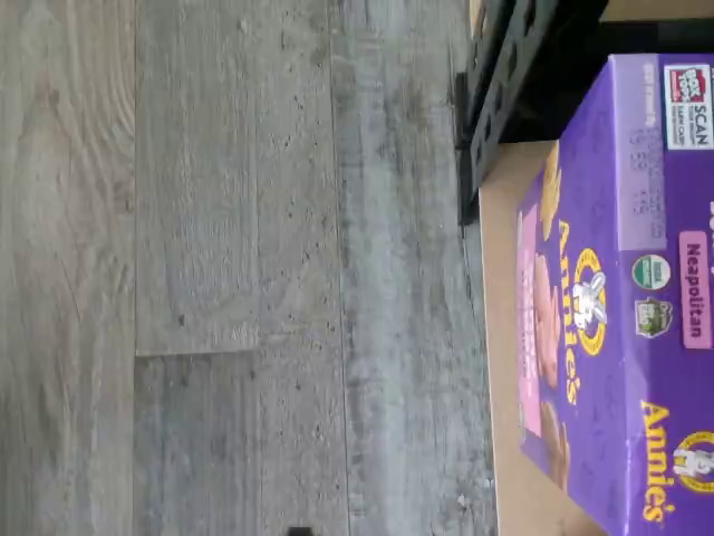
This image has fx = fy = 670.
Prompt: What distance is there between point (121, 102) and point (28, 309)? Measure in m.
Response: 0.159 m

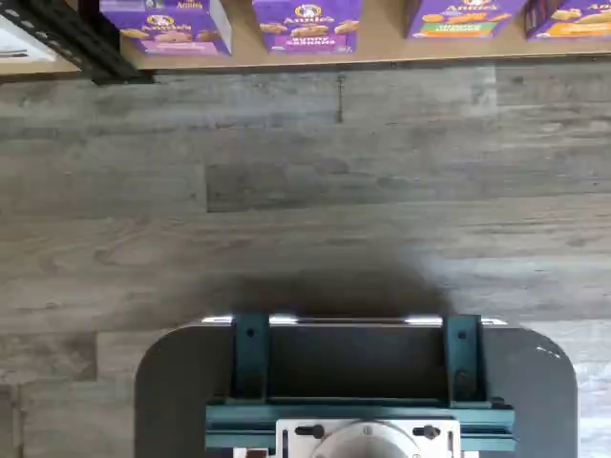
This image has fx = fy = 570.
Prompt: What distance is there between point (185, 259) and the dark teal-bracketed mount located at (361, 411)? Measure in m.
Response: 0.517 m

